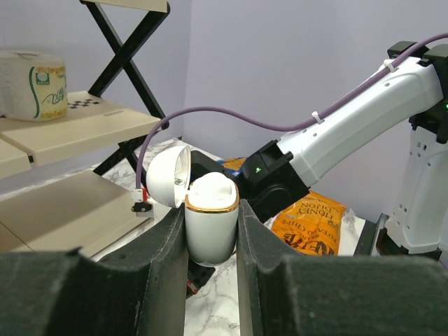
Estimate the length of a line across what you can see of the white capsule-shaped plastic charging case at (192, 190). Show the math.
True size: about 5.2 cm
Edges: (166, 150), (232, 251)
Size in the image = sqrt((232 - 166)^2 + (251 - 150)^2) = 121 px
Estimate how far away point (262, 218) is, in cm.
33.1
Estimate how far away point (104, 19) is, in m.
0.54
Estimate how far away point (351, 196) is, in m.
0.80
